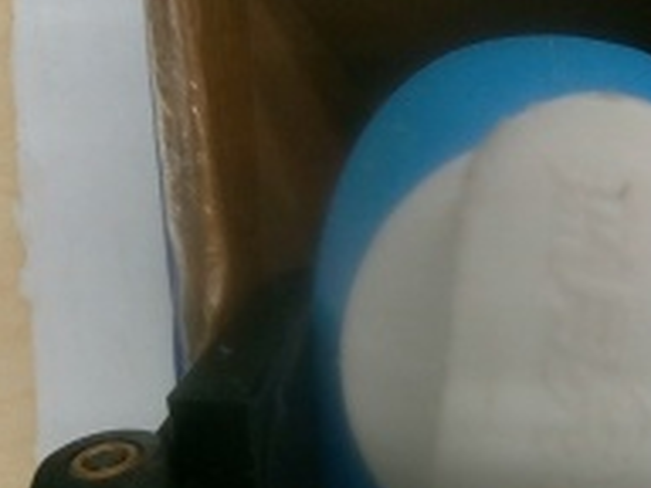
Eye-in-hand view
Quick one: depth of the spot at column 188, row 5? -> 4.0 inches
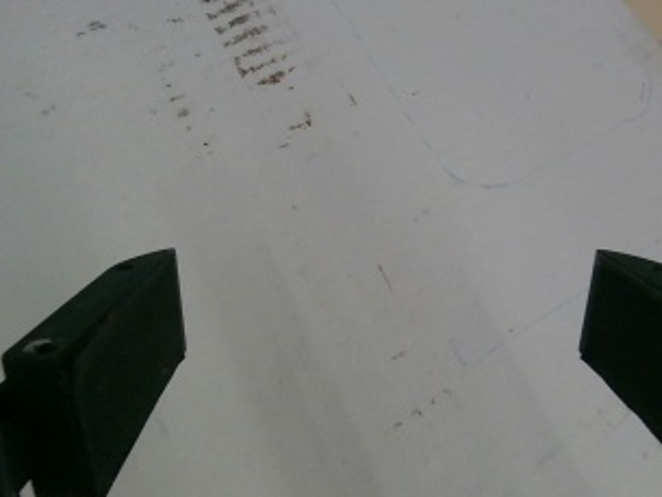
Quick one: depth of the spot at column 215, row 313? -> 8.8 inches
